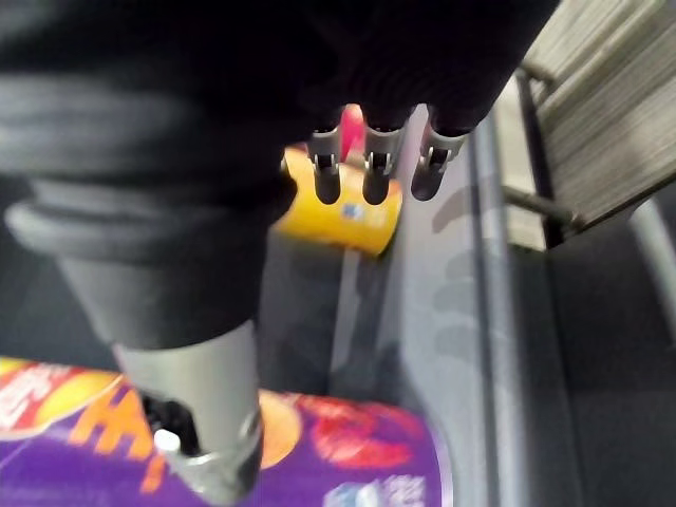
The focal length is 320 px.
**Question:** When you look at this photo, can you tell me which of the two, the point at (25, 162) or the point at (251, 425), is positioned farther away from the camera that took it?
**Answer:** the point at (251, 425)

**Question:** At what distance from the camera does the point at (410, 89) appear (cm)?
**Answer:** 6cm

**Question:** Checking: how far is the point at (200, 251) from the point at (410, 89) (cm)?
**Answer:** 5cm

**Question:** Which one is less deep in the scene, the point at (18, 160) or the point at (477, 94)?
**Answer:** the point at (18, 160)

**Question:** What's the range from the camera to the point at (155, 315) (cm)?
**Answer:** 6cm

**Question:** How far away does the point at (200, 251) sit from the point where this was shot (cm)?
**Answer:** 5cm

